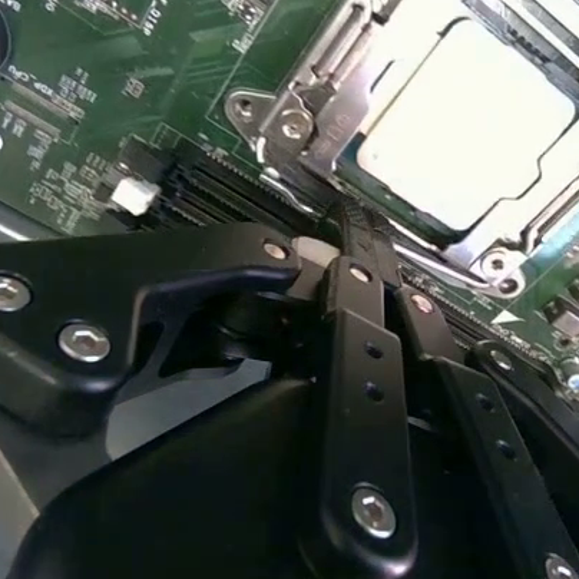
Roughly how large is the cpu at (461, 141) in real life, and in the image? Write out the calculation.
Physical span ≈ 4.3 cm
Endpoints: (412, 204), (527, 59)
Apparent span = √((527 - 412)² + (204 - 59)²) = 185 px
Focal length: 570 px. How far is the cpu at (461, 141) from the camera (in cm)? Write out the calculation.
Depth = focal length × physical span / apparent span = 570 × 4.3 / 185 = 13.2 cm
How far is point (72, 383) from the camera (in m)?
0.065
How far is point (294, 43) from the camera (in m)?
0.136
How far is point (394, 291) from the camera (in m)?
0.126
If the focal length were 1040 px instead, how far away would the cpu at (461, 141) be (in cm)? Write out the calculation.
Depth = focal length × physical span / apparent span = 1040 × 4.3 / 185 = 24.2 cm
